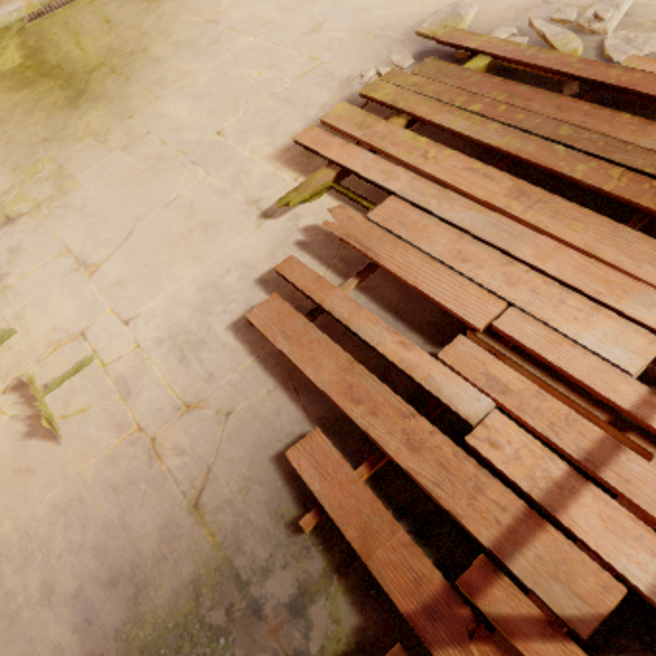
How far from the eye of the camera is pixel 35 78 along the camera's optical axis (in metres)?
6.17

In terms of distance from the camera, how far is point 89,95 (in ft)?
18.2

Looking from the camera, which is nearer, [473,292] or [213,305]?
[473,292]

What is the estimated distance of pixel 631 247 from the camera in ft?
9.28

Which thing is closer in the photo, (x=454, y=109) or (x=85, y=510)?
(x=85, y=510)

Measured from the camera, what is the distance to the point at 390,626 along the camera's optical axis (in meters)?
2.27

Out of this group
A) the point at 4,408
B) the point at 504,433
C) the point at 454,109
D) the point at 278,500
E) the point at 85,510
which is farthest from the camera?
the point at 454,109

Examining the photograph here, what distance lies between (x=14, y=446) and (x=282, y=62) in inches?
142

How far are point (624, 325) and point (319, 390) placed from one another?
1296 mm

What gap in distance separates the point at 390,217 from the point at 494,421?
1.30 m

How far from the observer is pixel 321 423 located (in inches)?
110

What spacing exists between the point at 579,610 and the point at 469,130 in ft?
8.33

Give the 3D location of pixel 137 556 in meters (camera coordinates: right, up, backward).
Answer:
(-0.79, -0.92, -2.62)

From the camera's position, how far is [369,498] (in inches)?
97.3

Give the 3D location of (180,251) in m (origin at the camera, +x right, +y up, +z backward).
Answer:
(-0.93, 0.49, -3.75)

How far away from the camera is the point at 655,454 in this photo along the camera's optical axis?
2326 millimetres

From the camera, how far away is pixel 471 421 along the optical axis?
251 centimetres

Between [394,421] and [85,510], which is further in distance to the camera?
[85,510]

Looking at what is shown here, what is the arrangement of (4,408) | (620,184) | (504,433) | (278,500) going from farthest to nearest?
(4,408)
(620,184)
(278,500)
(504,433)

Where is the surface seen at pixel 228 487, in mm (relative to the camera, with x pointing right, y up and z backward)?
(-434, -660, -2711)

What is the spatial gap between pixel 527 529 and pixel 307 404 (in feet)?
3.40

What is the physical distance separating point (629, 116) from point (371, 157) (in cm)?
140

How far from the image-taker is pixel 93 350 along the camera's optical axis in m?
3.41
